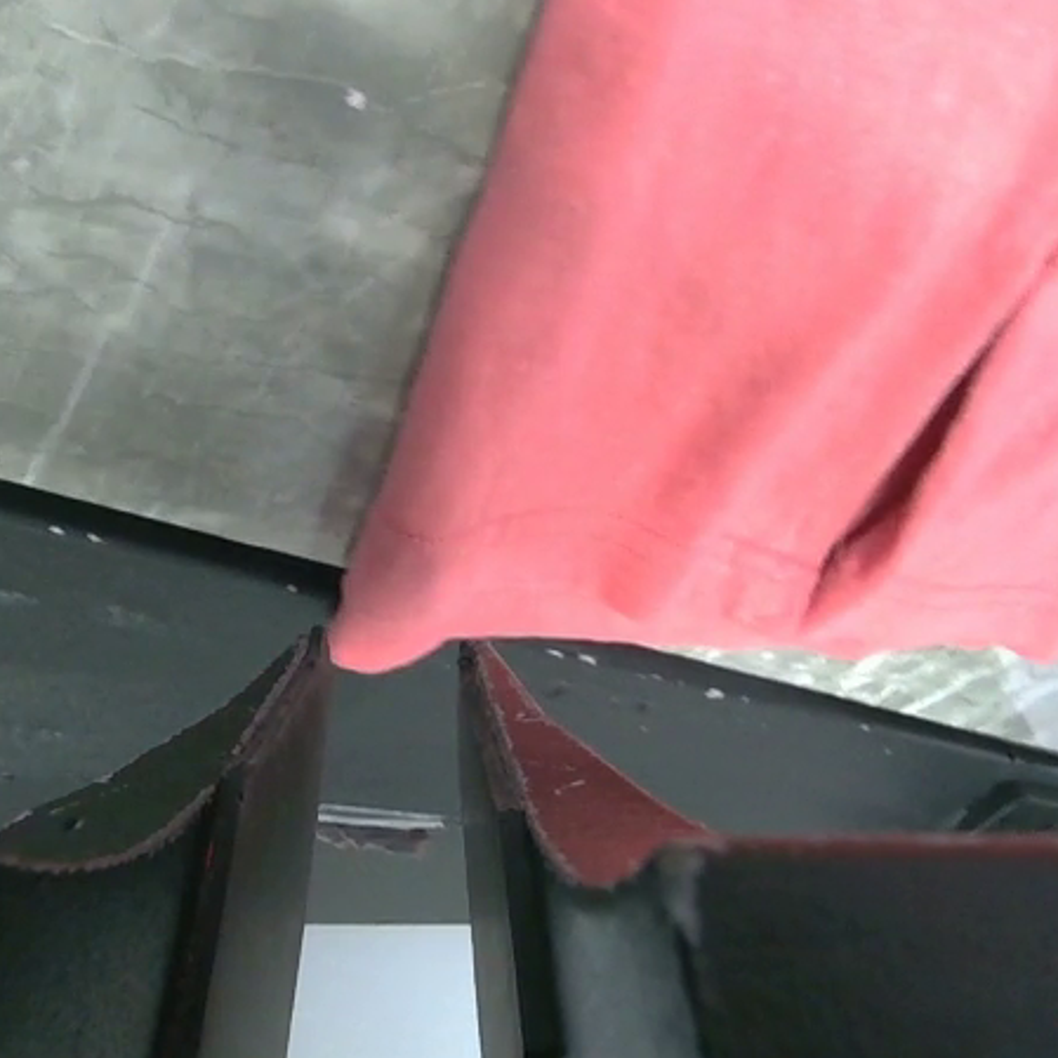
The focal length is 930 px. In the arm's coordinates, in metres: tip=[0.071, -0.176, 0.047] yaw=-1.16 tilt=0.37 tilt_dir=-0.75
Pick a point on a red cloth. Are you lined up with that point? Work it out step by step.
Red cloth: at (804, 361)
Spot straight below the gripper: (328, 500)
Gap right in the image ≈ 0.099 m
Gap up in the image ≈ 0.016 m
Image right, in the arm's axes = (cos(yaw), sin(yaw)) = (cos(-1.16), sin(-1.16)) = (0.399, -0.917)
Image up, in the arm's axes = (-sin(yaw), cos(yaw)) = (0.917, 0.399)
Move = gap right × image right + gap up × image up = 0.099 × (0.399, -0.917) + 0.016 × (0.917, 0.399) = (0.054, -0.084) m
New position = tip + move = (0.071, -0.176) + (0.054, -0.084) = (0.125, -0.260) m
Length of the move = √(0.054² + (-0.084)²) = 0.100 m
Lined up (within 0.02 m)? 0.100 ≥ 0.02, so no
